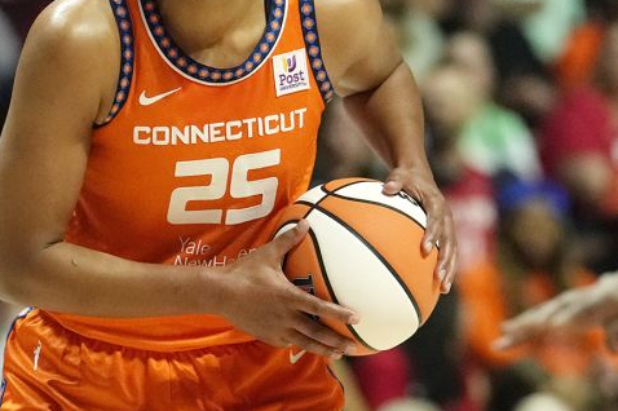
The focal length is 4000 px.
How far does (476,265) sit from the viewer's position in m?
16.5

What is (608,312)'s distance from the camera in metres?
8.28

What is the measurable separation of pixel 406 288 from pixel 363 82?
3.20ft

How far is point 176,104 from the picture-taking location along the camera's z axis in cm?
761

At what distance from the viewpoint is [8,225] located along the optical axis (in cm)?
742

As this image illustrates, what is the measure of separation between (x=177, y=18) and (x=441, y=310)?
762 cm

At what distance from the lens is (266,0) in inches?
310

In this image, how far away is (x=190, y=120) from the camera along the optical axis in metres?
7.60

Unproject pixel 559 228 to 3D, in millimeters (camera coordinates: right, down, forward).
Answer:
(1036, 93, 16620)

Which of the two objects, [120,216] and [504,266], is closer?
[120,216]

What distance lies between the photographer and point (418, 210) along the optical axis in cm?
745

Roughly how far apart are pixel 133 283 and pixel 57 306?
226 mm

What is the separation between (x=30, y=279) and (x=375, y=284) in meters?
0.68

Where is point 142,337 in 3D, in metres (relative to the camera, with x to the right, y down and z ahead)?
(-0.32, 0.26, 7.79)

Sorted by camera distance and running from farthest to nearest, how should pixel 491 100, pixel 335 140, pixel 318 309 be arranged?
pixel 491 100
pixel 335 140
pixel 318 309

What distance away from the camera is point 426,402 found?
48.9 feet

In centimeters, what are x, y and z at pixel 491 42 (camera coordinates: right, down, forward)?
(90, -80, 1965)

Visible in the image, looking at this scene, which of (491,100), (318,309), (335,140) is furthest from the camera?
(491,100)

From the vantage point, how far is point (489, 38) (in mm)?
19614

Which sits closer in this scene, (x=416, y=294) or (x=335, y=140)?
(x=416, y=294)

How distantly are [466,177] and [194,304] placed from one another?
9.86m

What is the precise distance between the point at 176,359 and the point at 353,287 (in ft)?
2.53

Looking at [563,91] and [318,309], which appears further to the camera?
[563,91]
